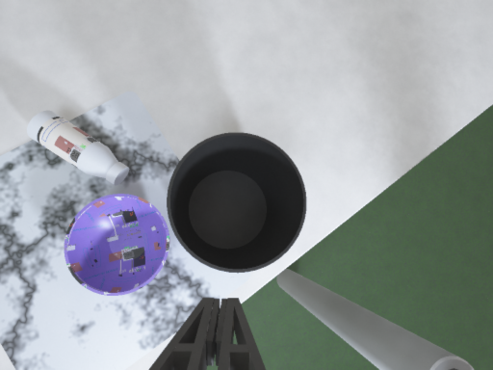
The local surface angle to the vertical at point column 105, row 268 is 46°.
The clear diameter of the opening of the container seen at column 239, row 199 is 5.1 in.
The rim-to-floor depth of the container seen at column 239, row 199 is 5.5 in.
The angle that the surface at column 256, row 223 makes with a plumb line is 89°.
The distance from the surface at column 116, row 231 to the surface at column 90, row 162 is 3.9 in.
